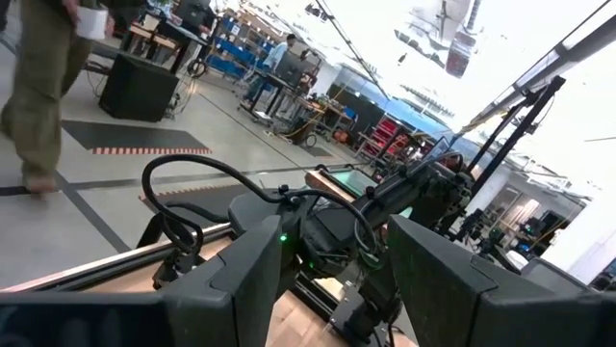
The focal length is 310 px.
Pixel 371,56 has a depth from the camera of 4.93 m.
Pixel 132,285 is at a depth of 0.50 m.
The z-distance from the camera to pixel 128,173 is 2.33 m.
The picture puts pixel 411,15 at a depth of 4.40 m.
